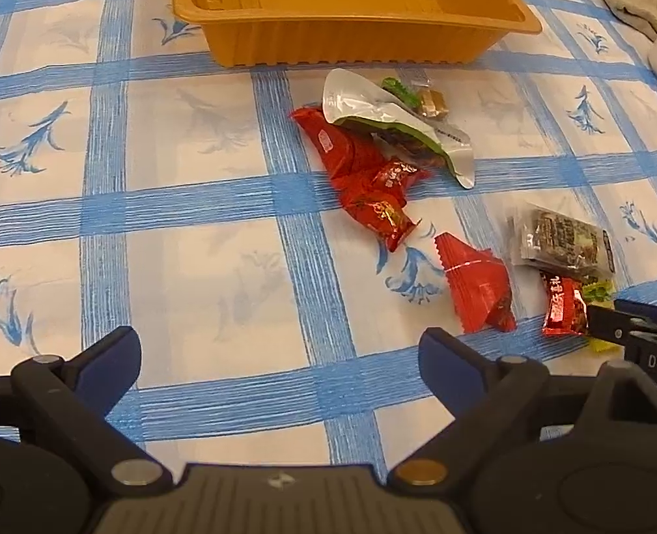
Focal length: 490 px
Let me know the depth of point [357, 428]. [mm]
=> About 237 millimetres
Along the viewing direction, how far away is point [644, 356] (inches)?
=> About 7.7 inches
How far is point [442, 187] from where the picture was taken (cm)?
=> About 31.3 centimetres
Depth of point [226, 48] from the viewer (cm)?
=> About 29.8 centimetres
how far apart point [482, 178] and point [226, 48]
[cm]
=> About 19.7 centimetres
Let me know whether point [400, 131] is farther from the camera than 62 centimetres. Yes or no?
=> No
